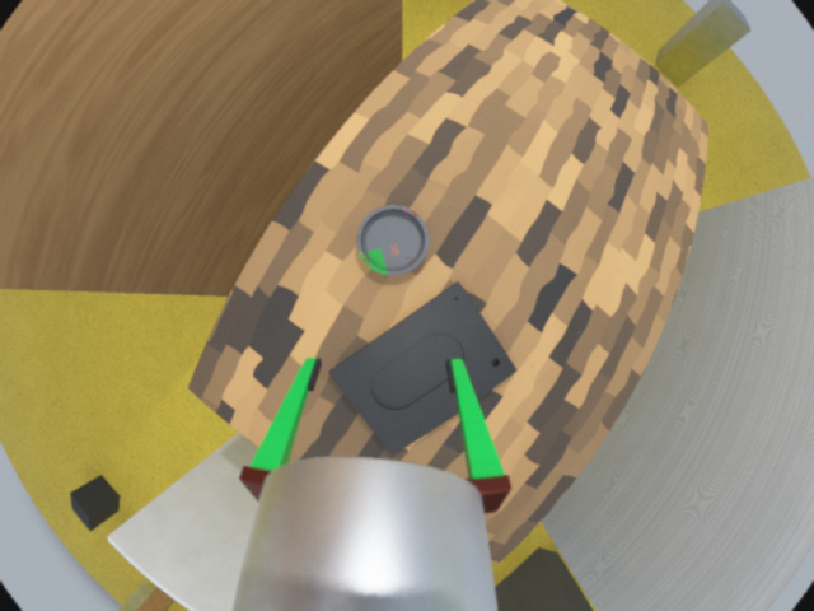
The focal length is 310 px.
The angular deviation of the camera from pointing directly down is 1 deg.
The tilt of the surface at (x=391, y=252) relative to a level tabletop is 0 deg.
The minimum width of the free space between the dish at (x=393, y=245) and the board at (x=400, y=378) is 3.7 cm.
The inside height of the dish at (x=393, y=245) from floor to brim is 0.9 cm.
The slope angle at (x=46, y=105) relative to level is 90 deg.
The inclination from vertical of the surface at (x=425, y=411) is 90 deg.
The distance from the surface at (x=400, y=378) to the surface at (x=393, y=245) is 14.5 cm.
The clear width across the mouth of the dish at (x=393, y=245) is 6.8 cm.
